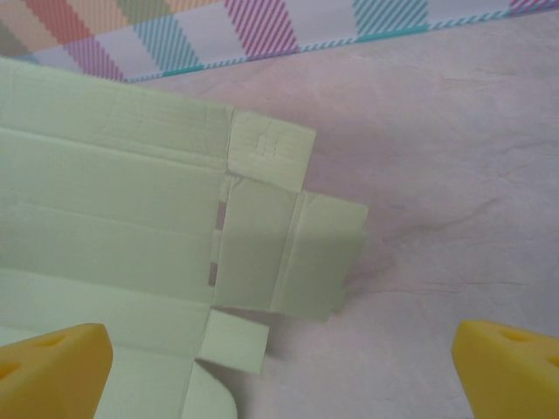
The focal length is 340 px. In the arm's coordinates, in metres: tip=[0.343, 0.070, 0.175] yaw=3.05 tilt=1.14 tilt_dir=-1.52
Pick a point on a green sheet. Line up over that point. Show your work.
Green sheet: at (119, 174)
Spot straight below the gripper: (359, 415)
Gap right in the picture ≈ -0.103 m
Gap up in the picture ≈ 0.110 m
Picture right, in the arm's axes = (cos(yaw), sin(yaw)) = (cos(3.05), sin(3.05)) = (-0.996, 0.091)
Picture up, in the arm's axes = (-sin(yaw), cos(yaw)) = (-0.091, -0.996)
Move = gap right × picture right + gap up × picture up = -0.103 × (-0.996, 0.091) + 0.110 × (-0.091, -0.996) = (0.093, -0.119) m
Goal = tip + move = (0.343, 0.070) + (0.093, -0.119) = (0.436, -0.049) m
Length of the move = √(0.093² + (-0.119)²) = 0.151 m
Lined up already (within 0.02 m)? 0.151 ≥ 0.02, so no
